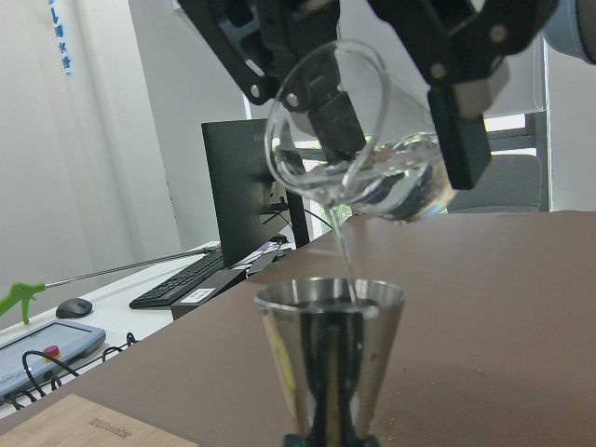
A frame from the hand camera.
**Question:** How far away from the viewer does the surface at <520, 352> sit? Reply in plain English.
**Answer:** Roughly 0.53 m from the viewpoint.

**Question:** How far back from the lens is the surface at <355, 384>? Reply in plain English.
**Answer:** That's 0.12 m.

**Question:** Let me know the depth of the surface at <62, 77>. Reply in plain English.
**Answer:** That's 2.62 m.

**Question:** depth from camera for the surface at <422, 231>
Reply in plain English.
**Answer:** The depth is 1.12 m.

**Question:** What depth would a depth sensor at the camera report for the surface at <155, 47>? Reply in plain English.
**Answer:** The surface at <155, 47> sits about 2.35 m away.

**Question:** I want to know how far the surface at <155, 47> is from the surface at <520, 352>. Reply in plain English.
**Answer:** Estimated: 2.38 m.

